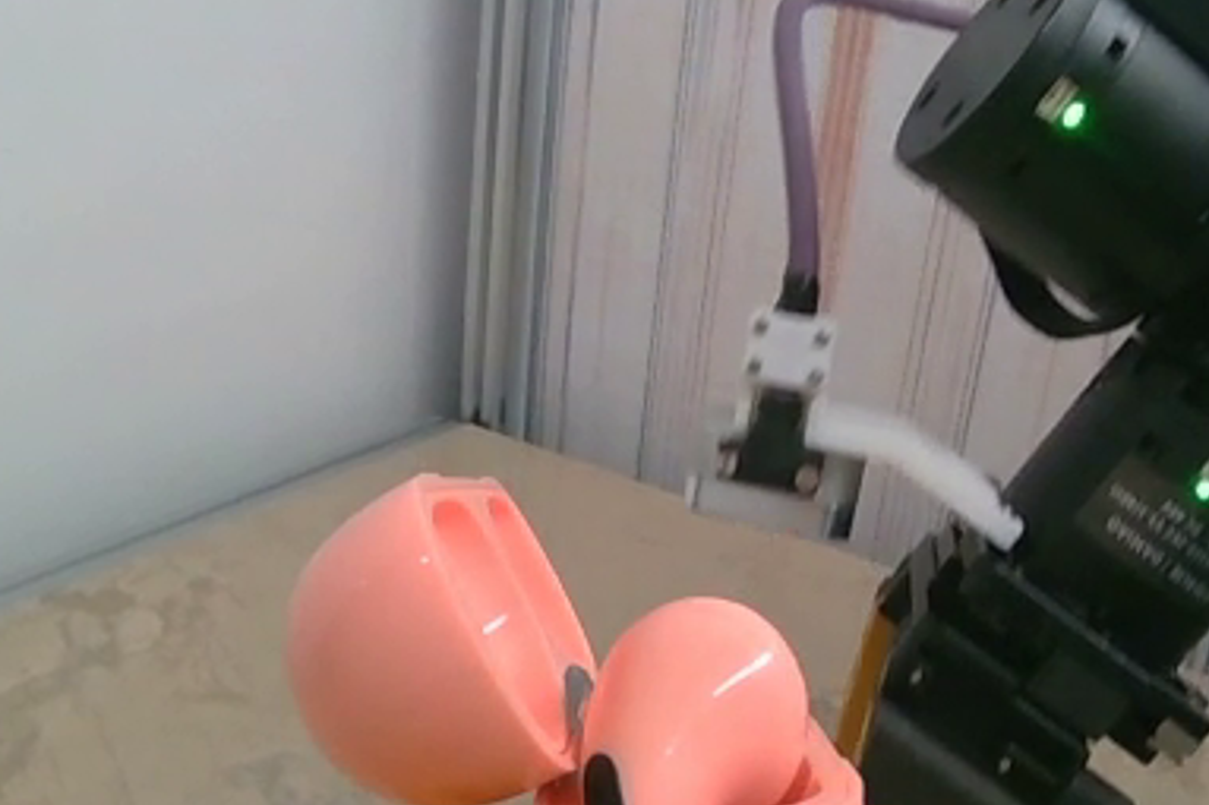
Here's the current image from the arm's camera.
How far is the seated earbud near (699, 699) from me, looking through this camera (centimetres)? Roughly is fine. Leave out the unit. 8
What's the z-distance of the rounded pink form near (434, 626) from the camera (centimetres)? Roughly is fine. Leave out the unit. 8
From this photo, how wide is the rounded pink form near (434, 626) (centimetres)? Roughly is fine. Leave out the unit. 2
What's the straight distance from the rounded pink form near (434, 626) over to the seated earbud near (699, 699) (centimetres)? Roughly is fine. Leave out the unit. 2
